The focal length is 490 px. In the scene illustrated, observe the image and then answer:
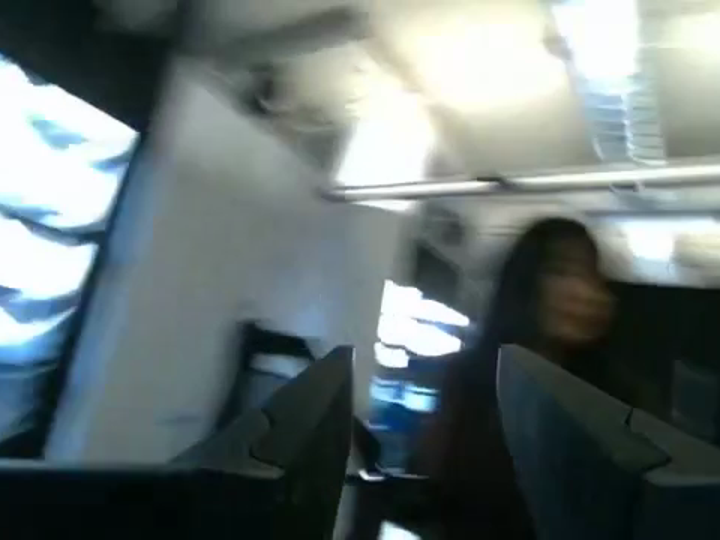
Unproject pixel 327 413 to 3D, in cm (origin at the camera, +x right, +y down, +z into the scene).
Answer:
(-0.5, 2.3, 7.7)

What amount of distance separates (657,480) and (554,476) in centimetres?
2.4

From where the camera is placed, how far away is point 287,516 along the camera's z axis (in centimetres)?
6.1

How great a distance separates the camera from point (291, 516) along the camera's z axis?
62 mm

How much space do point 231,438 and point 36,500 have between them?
0.028 m

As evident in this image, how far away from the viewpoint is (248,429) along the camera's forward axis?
0.064 m

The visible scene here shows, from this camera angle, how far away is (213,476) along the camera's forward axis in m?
0.040

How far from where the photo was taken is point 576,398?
0.237 feet

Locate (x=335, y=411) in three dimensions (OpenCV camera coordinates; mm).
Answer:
(-4, 25, 84)

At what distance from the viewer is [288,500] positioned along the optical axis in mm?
61

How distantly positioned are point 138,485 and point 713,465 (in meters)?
0.056

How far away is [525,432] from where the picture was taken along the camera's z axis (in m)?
0.083

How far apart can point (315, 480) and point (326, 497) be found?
0.014 metres

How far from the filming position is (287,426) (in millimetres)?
65

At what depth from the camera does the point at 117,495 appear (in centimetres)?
3.5

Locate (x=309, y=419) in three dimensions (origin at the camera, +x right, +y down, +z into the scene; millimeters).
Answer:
(-7, 21, 69)
